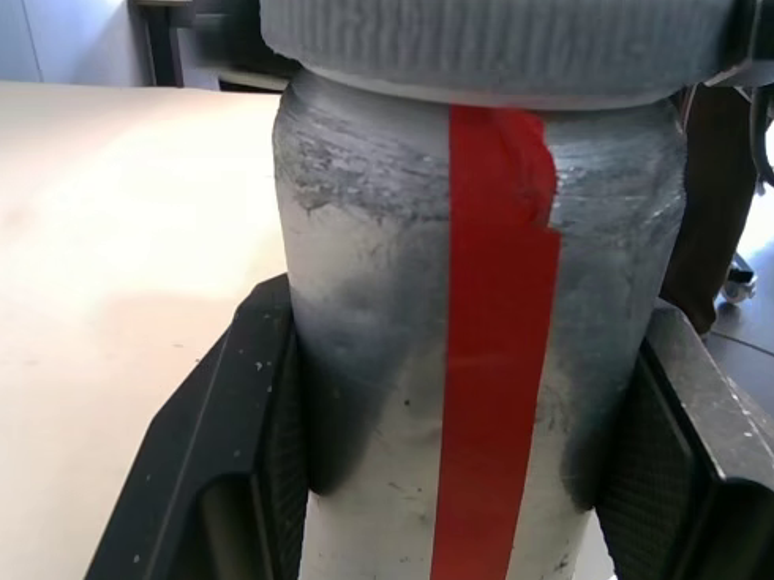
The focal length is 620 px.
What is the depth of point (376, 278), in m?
0.062
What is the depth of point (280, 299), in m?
0.080
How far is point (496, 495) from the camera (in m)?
0.072
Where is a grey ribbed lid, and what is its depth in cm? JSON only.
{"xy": [458, 13], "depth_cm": 5.3}
